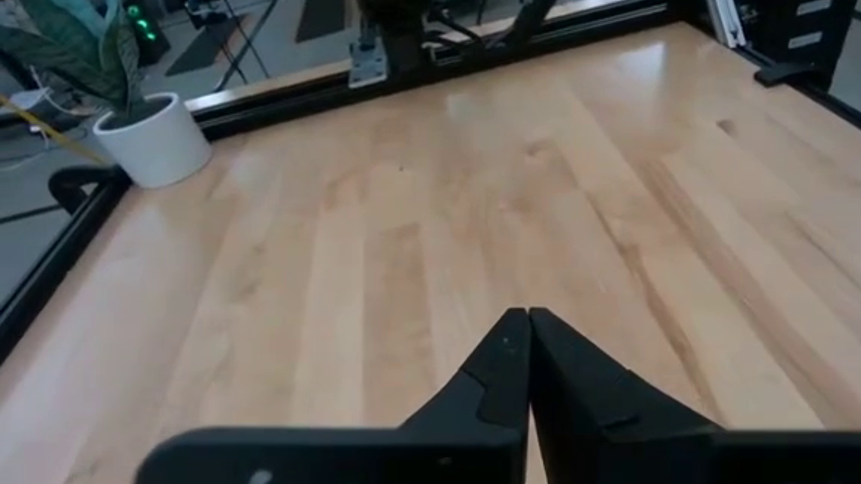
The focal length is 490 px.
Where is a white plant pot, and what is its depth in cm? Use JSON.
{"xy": [160, 150], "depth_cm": 54.9}
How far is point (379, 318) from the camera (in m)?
0.346
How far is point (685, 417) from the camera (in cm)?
6.1
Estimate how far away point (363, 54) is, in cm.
69.8
